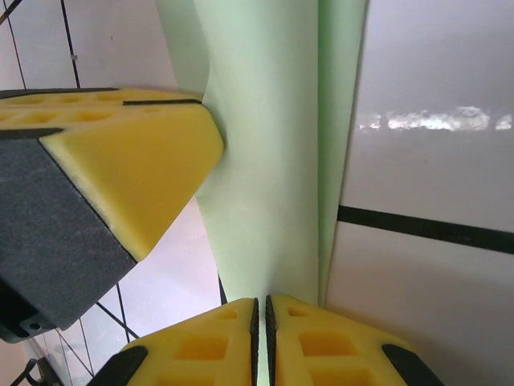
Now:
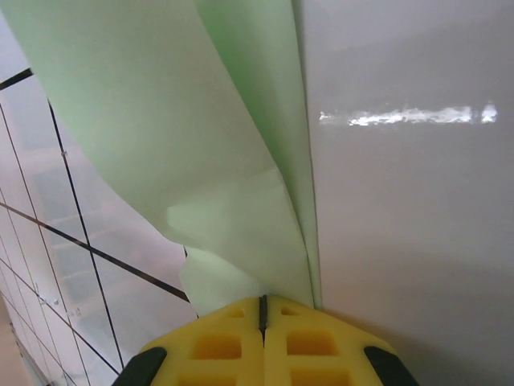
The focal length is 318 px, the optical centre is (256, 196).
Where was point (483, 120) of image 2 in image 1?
out of view
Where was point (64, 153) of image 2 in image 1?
[74, 58]
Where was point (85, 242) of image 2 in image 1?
hidden
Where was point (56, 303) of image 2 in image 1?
hidden
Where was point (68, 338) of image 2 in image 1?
hidden
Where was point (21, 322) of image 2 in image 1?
hidden
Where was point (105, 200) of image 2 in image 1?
hidden
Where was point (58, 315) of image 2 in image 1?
hidden
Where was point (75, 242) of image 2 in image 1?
hidden
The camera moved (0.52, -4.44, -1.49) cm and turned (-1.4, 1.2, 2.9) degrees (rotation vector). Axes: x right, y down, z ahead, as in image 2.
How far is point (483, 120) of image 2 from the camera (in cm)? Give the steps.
In image 1: out of view, so can't triangulate
Depth by eye ≈ 4.9 cm
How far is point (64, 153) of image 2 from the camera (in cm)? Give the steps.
In image 1: (74, 58)
Lens distortion: small
Corrected for the turn = (74, 58) rotated by (1.4, -1.2, -2.9) degrees = (56, 57)
Parallax in y = 57 - 153 = -96 px
Pixels from centre = 57 - 196 = -139 px
Depth = (focal length · move down - pixels from centre · move ahead) / parallax = (318 · (-4.44) - (-139) · (-1.49)) / (-96) = (-1411.92 - 207.11) / (-96) = -1619.03 / (-96) = 16.9 cm
